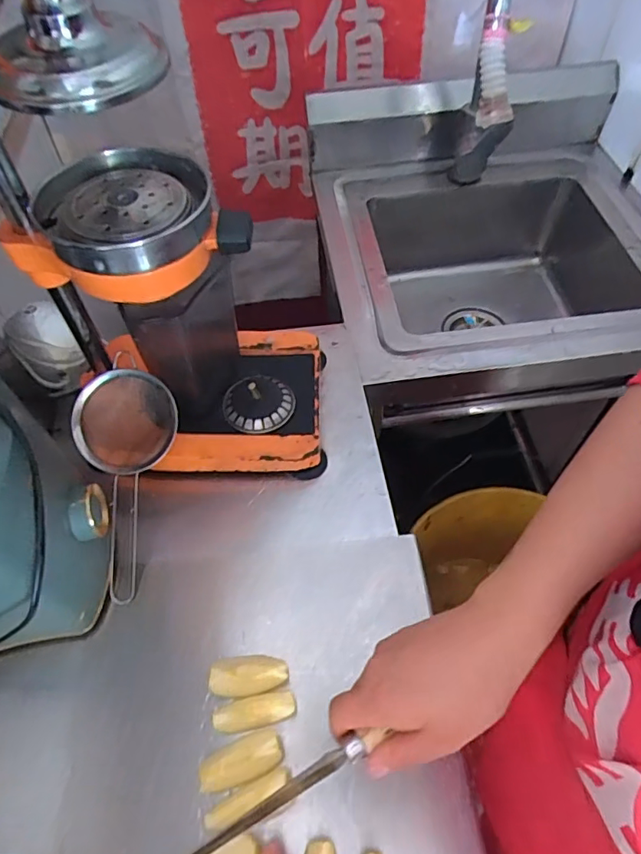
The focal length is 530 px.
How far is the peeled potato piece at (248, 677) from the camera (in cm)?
41.9
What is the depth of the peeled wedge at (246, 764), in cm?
38.8
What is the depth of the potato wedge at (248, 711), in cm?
40.4
